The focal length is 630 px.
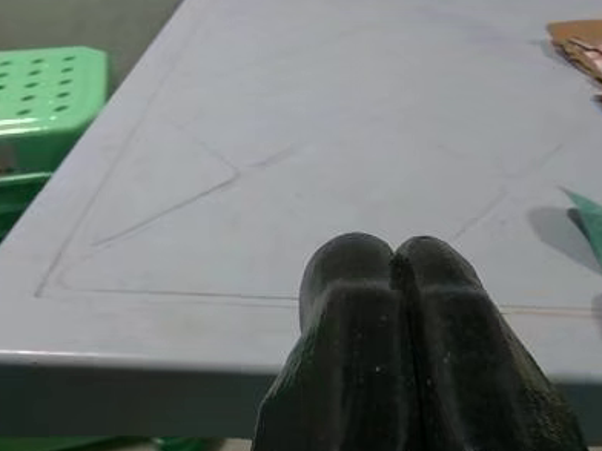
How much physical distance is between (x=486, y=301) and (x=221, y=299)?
0.187m

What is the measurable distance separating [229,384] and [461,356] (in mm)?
180

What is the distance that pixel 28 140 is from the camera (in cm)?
70.6

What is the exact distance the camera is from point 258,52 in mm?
492

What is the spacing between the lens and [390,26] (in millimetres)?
553

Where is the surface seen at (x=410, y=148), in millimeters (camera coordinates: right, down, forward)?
(65, -46, 363)

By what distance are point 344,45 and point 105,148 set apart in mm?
239

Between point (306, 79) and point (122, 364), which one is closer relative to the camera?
point (122, 364)

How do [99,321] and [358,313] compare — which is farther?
[99,321]

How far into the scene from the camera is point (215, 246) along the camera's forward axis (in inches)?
11.09

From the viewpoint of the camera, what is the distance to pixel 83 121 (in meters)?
0.723

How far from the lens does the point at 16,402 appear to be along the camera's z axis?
24.3cm

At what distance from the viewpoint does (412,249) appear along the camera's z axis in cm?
9.5

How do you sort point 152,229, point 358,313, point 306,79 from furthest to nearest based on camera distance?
point 306,79 → point 152,229 → point 358,313

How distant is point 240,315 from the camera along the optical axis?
247 millimetres

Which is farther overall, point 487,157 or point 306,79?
point 306,79

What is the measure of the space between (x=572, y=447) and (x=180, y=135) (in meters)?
0.331

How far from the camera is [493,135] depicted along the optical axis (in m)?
0.379

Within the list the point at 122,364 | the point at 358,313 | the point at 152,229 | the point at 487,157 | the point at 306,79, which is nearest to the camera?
the point at 358,313

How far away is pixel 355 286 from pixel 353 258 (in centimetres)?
1.4

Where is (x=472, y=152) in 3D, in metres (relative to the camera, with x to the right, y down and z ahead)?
(0.101, -0.043, 0.359)

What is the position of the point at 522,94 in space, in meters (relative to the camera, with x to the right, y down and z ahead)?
(0.159, -0.094, 0.432)

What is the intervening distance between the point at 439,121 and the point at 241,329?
21.7 centimetres
